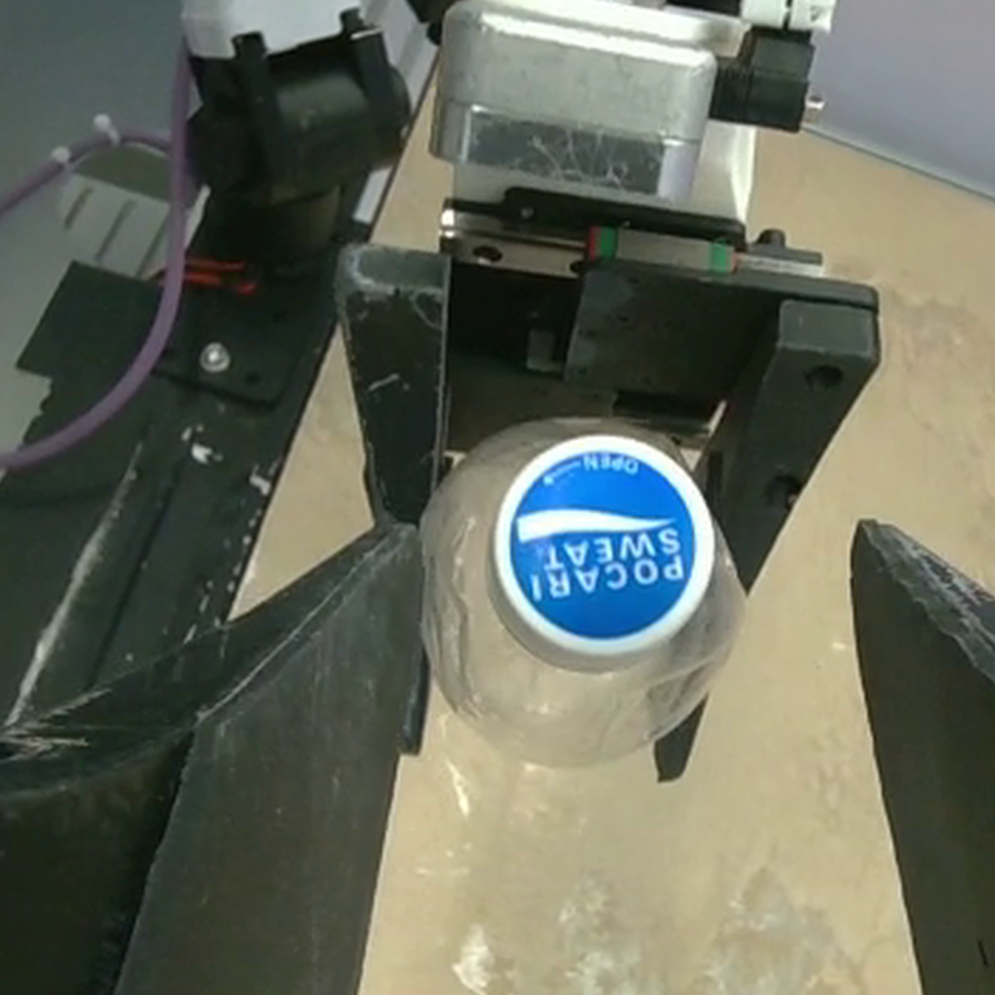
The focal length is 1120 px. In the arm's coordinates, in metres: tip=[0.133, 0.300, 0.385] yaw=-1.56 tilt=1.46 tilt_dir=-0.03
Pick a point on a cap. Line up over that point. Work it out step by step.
Cap: at (602, 537)
Spot straight below the gripper: (635, 548)
Offset right in the picture ≈ -0.005 m
Offset up in the picture ≈ -0.001 m
Picture right, in the arm's axes = (cos(yaw), sin(yaw)) = (cos(-1.56), sin(-1.56)) = (0.011, -1.000)
Picture up, in the arm's axes = (-sin(yaw), cos(yaw)) = (1.000, 0.011)
Move = offset right * picture right + offset up * picture up = -0.005 * (0.011, -1.000) + (-0.001) * (1.000, 0.011) = (-0.001, 0.005) m
Target = tip + move = (0.133, 0.300) + (-0.001, 0.005) = (0.132, 0.305) m
Distance to move = sqrt((-0.001)^2 + 0.005^2) = 0.005 m
Already lined up (within 0.02 m)? 0.005 < 0.02, so yes
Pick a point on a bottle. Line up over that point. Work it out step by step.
Bottle: at (582, 610)
Spot straight below the gripper: (635, 548)
Offset right in the picture ≈ -0.007 m
Offset up in the picture ≈ -0.010 m
Picture right, in the arm's axes = (cos(yaw), sin(yaw)) = (cos(-1.56), sin(-1.56)) = (0.011, -1.000)
Picture up, in the arm's axes = (-sin(yaw), cos(yaw)) = (1.000, 0.011)
Move = offset right * picture right + offset up * picture up = -0.007 * (0.011, -1.000) + (-0.010) * (1.000, 0.011) = (-0.010, 0.007) m
Target = tip + move = (0.133, 0.300) + (-0.010, 0.007) = (0.123, 0.307) m
Distance to move = sqrt((-0.010)^2 + 0.007^2) = 0.012 m
Already lined up (within 0.02 m)? 0.012 < 0.02, so yes
